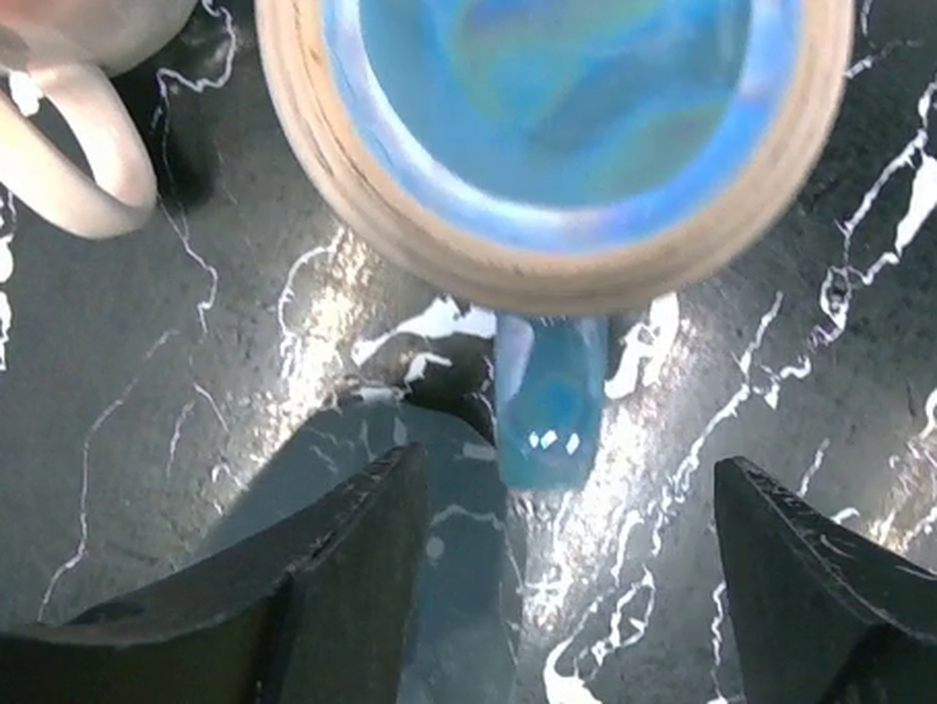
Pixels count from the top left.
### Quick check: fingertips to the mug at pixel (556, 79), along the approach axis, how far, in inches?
About 0.7 in.

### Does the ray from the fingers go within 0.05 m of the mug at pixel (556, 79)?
No.

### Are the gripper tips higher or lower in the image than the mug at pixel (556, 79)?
Lower.

